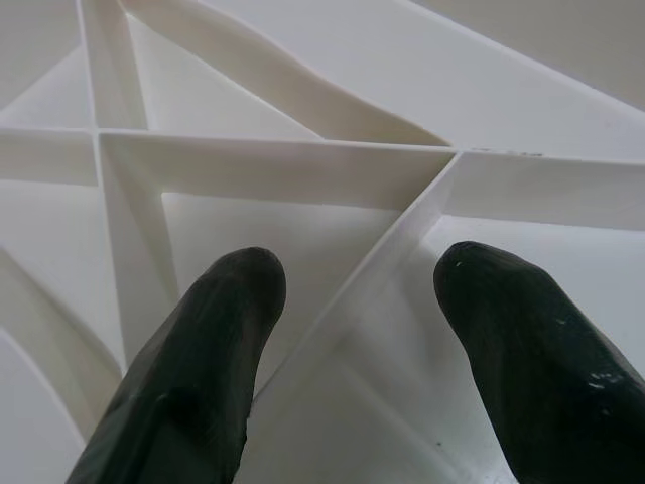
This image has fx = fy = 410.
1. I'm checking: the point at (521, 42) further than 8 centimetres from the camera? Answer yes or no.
Yes.
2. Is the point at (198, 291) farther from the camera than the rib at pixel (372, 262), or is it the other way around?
The more distant is the rib at pixel (372, 262).
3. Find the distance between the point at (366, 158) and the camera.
Maybe 11.7 centimetres.
